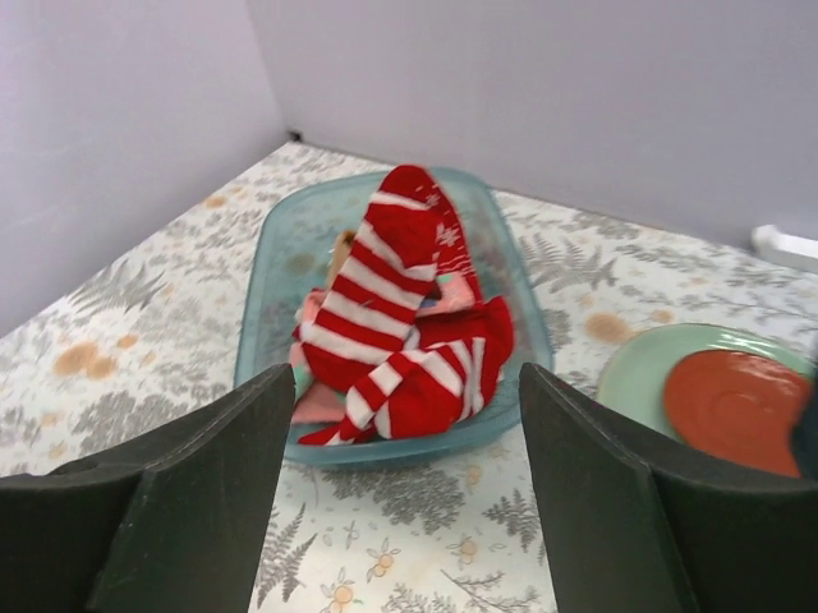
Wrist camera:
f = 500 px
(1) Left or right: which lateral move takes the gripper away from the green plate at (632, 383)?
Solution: Left.
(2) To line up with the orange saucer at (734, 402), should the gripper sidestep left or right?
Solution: Right.
